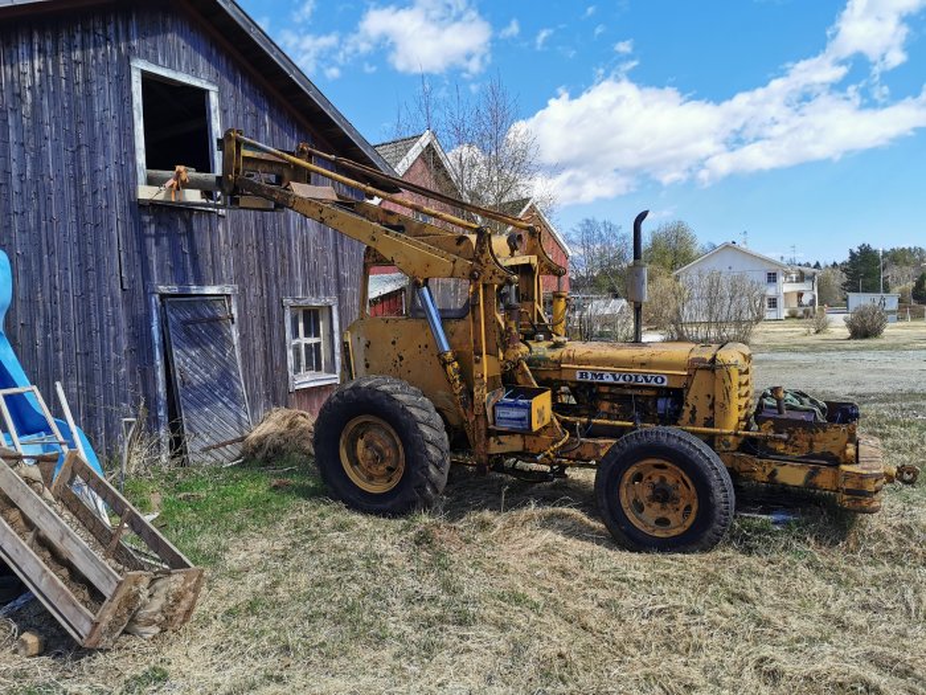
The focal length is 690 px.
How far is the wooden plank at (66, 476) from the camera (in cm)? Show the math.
Edges: (71, 449), (74, 491)
Physical size ≈ 27.2 cm
Size in the image = √((74 - 71)² + (491 - 449)²) = 42 px
Depth = focal length · physical size / size in the image = 690 · 27.2 / 42 = 446.9 cm
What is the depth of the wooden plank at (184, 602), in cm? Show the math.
Edges: (184, 568), (178, 628)
Physical size ≈ 34.4 cm
Size in the image = √((184 - 178)² + (628 - 568)²) = 60 px
Depth = focal length · physical size / size in the image = 690 · 34.4 / 60 = 395.6 cm
